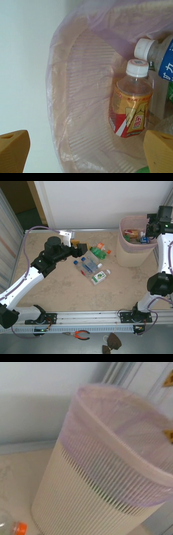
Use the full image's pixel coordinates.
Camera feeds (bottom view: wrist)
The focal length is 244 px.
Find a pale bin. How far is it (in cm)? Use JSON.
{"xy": [112, 476], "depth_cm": 36.6}
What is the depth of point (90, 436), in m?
0.370
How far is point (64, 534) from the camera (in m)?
0.490
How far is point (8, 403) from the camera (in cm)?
68.6
